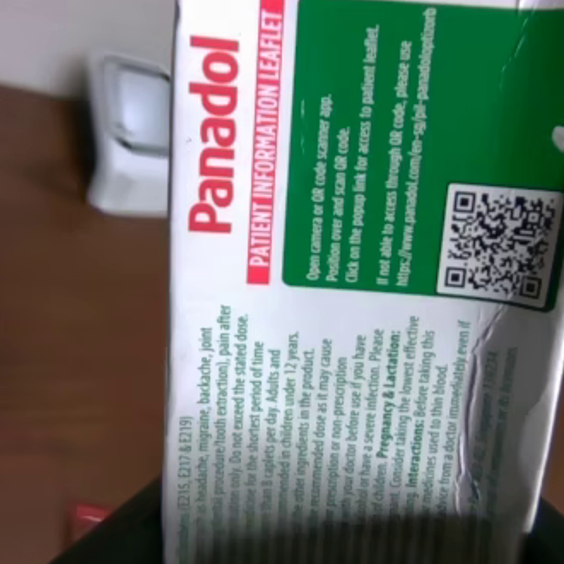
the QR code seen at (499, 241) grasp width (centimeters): 1.2
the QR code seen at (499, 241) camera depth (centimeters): 6.3
